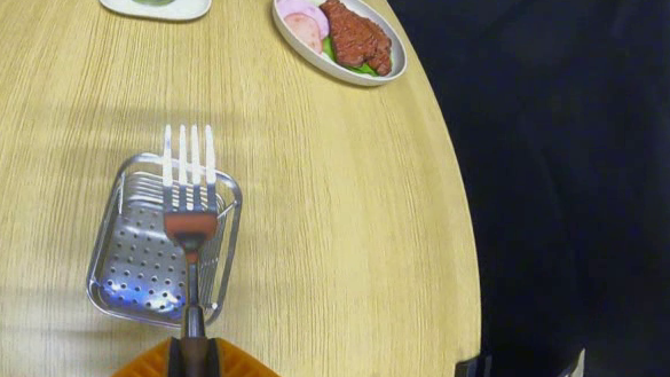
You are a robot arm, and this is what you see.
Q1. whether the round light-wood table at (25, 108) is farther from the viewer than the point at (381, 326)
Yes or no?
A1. No

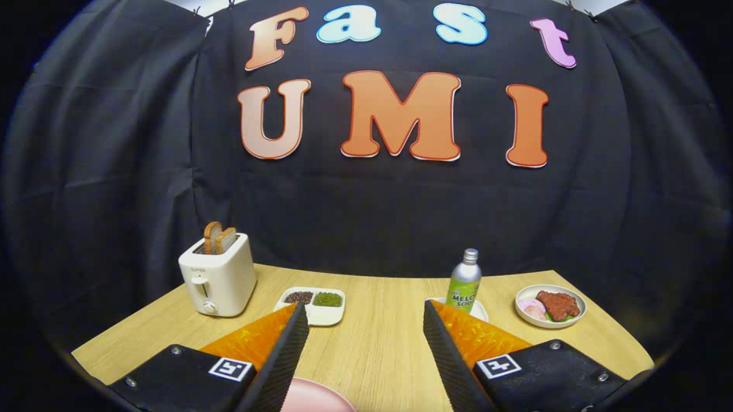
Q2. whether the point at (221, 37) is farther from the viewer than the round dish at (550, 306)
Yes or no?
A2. Yes

